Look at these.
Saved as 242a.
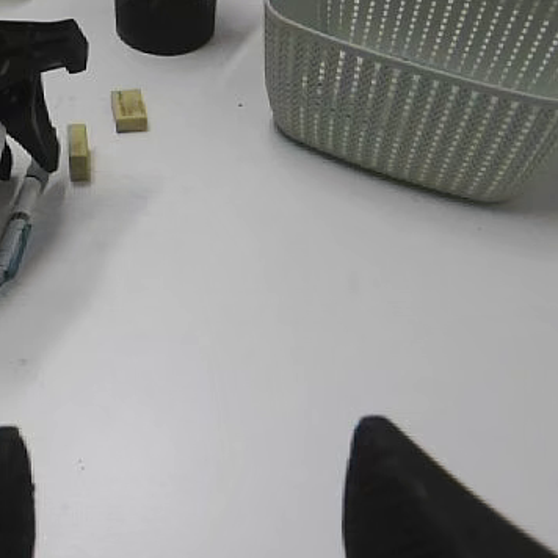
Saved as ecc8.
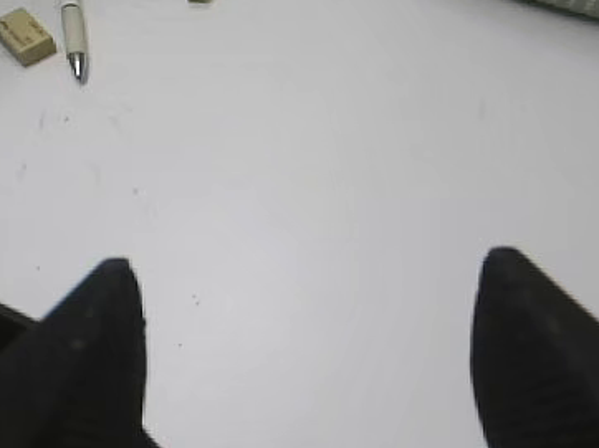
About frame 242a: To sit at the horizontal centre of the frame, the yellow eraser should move right.
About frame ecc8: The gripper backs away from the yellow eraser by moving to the right.
